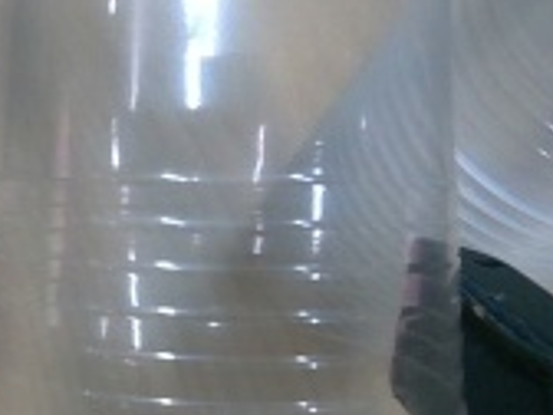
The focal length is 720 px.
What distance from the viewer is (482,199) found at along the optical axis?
0.489 feet

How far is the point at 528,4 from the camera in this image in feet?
0.437

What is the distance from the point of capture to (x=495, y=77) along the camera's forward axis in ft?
0.457

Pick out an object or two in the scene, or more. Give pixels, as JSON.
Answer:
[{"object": "clear cup", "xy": [215, 242]}]

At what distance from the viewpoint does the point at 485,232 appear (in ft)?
0.494

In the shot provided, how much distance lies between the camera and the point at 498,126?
14.1cm
